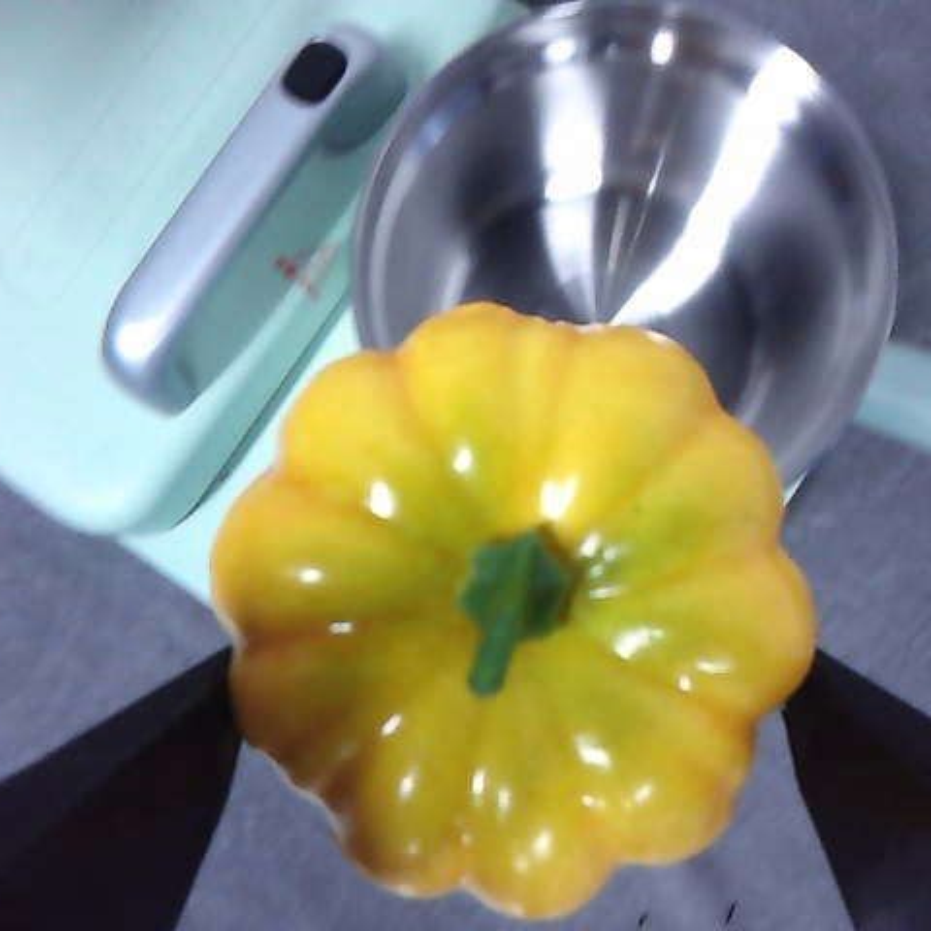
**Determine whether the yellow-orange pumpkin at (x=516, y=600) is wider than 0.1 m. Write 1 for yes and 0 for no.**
0

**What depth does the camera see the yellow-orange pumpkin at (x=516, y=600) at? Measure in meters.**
0.095 m

